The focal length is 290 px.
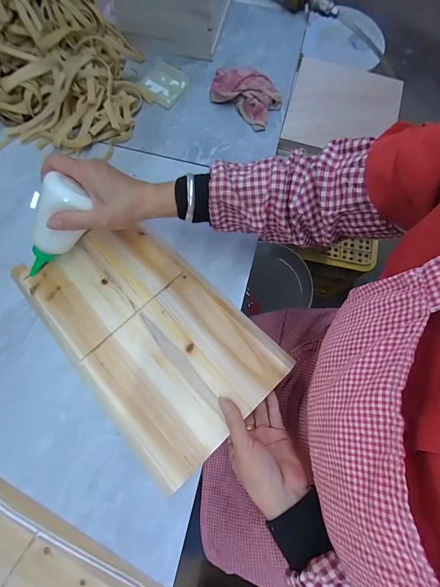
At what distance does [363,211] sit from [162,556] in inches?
17.69

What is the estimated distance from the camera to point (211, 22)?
0.496 meters

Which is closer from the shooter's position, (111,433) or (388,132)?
(388,132)

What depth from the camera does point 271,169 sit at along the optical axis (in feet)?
1.109

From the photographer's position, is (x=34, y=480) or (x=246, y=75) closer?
(x=34, y=480)

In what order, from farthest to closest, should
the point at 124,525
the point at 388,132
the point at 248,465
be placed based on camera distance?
the point at 124,525, the point at 248,465, the point at 388,132

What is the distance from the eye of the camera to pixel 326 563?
0.257 meters

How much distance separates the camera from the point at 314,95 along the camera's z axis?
1.686 ft

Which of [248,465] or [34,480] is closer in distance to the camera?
[248,465]

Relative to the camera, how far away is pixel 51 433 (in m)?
0.379

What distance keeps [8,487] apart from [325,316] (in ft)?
1.697

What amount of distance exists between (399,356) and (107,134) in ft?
1.735

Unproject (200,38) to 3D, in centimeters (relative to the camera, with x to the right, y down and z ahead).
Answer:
(-3.4, -45.3, 51.8)

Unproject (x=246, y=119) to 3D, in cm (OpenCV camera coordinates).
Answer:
(4.6, -30.6, 51.4)

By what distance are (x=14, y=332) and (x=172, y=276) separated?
9.28 inches

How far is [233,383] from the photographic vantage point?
0.383m

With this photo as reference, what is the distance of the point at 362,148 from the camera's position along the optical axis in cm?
28.2

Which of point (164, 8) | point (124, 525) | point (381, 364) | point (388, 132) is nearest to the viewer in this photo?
point (381, 364)

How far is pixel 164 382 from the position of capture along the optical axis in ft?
1.257

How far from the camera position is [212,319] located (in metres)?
0.404

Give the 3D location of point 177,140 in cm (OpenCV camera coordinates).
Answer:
(-7.4, -26.5, 50.5)

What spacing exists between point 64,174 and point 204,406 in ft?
1.077

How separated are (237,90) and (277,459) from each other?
564mm
